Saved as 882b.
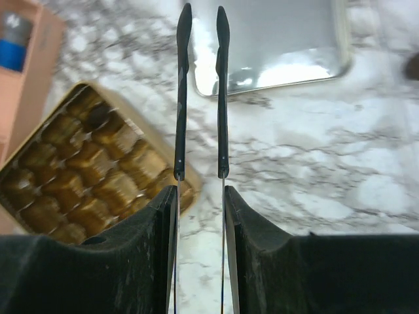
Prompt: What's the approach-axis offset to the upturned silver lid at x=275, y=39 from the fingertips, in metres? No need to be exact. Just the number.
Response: 0.22

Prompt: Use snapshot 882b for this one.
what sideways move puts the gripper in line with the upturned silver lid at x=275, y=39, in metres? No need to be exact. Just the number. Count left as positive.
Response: -0.08

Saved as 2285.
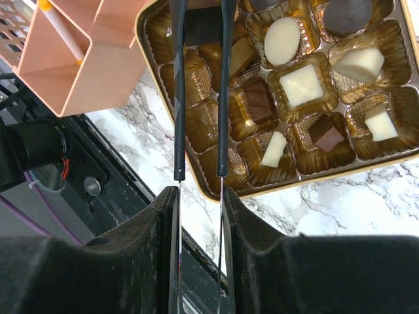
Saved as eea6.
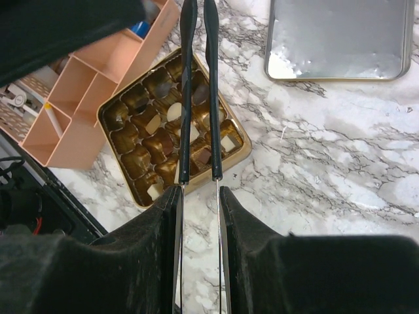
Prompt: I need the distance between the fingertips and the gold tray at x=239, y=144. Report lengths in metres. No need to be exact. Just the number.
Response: 0.20

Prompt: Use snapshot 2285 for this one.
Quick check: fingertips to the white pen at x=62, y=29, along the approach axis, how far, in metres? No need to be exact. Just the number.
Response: 0.16

